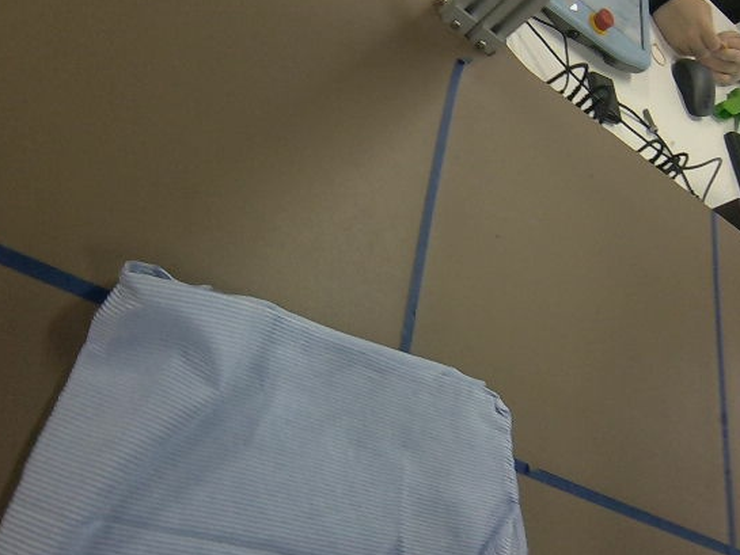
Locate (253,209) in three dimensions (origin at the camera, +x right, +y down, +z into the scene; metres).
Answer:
(-0.078, -0.045, 0.426)

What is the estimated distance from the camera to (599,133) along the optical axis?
0.690 metres

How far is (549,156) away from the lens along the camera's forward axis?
62.7cm

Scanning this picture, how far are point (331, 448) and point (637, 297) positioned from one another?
1.278ft

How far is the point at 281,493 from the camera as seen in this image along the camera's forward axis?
366 mm

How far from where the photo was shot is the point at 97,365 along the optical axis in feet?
1.103

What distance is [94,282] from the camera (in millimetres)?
356

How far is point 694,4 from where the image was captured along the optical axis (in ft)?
3.497

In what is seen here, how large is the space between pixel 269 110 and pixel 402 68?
148 mm

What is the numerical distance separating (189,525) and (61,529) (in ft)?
0.204

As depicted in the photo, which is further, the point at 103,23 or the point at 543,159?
the point at 543,159

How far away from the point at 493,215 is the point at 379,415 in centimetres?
22.6

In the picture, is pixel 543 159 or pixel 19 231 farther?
pixel 543 159

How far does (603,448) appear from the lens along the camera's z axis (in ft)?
1.761

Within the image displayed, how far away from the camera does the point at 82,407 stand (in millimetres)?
326

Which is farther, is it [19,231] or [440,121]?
[440,121]

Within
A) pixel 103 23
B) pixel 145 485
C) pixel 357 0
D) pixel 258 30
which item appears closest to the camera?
pixel 145 485

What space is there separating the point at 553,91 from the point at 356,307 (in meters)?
0.371

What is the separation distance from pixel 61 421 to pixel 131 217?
4.91 inches

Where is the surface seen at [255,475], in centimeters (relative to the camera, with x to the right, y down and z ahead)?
(-6.6, 11.4, 36.1)

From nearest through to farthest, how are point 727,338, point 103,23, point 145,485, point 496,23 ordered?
point 145,485
point 103,23
point 496,23
point 727,338

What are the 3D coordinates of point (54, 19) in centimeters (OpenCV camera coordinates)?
(-19.4, -15.9, 39.3)

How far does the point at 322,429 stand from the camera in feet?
1.290
